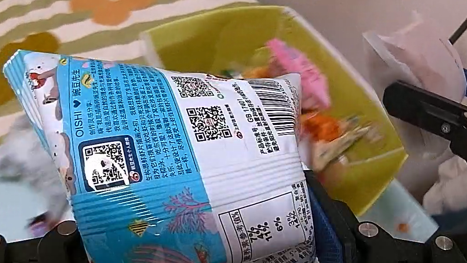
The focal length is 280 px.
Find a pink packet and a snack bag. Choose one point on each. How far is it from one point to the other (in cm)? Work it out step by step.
Pink packet: at (288, 60), depth: about 41.2 cm
Snack bag: at (182, 175), depth: about 8.0 cm
Offset in the image plane: about 14.4 cm
Depth offset = 41.2 - 8.0 = 33.2 cm
Distance = sqrt(offset in the image plane^2 + depth offset^2) = sqrt(14.4^2 + 33.2^2) = 36.2 cm
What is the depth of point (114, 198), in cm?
7.2
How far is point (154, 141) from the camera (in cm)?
8.2
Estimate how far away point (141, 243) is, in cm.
7.1
